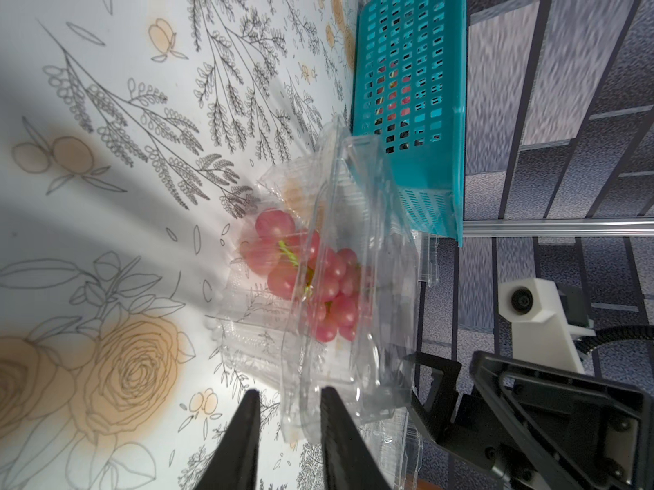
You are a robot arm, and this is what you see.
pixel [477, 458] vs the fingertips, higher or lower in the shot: lower
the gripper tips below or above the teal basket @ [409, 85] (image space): below
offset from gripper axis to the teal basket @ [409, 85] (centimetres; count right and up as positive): (+11.6, +9.5)
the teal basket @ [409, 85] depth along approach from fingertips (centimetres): 23.3
